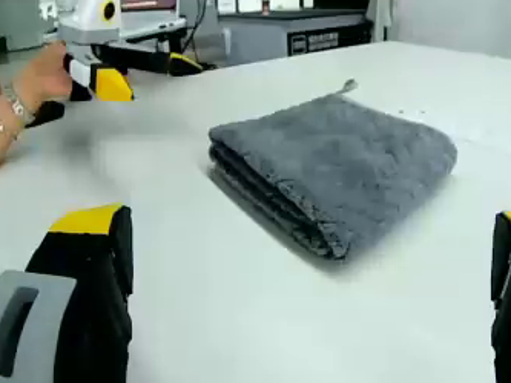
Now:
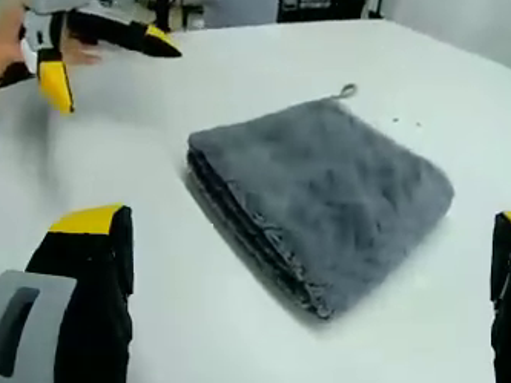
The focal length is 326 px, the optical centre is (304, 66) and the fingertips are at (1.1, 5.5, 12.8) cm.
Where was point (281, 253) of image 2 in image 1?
[293, 200]
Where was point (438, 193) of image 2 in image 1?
[439, 149]
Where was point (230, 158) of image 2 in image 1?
[245, 137]
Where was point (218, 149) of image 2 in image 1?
[233, 132]
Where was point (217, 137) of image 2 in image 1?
[233, 127]
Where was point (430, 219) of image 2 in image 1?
[434, 171]
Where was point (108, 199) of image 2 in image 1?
[112, 200]
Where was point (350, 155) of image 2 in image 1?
[354, 128]
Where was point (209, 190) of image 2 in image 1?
[229, 171]
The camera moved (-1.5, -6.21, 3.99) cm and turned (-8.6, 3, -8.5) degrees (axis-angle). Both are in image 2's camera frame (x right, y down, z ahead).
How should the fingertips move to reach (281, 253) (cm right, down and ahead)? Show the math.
Match in image 1: (293, 200)
Lens distortion: too large to triangulate
Depth ≈ 18.7 cm
Right of the camera ≈ -1.5 cm
Down from the camera ≈ 12.2 cm
Offset = (right, down, depth) − fingertips = (-1.5, 12.2, 18.7) − (1.1, 5.5, 12.8) = (-2.6, 6.7, 5.9) cm
Between the fingers? no
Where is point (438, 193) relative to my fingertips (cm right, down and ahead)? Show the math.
Match in image 1: (439, 149)
Lens distortion: too large to triangulate
Depth ≈ 25.2 cm
Right of the camera ≈ 11.6 cm
Down from the camera ≈ 11.1 cm
Offset = (right, down, depth) − fingertips = (11.6, 11.1, 25.2) − (1.1, 5.5, 12.8) = (10.5, 5.6, 12.4) cm
Between the fingers? no
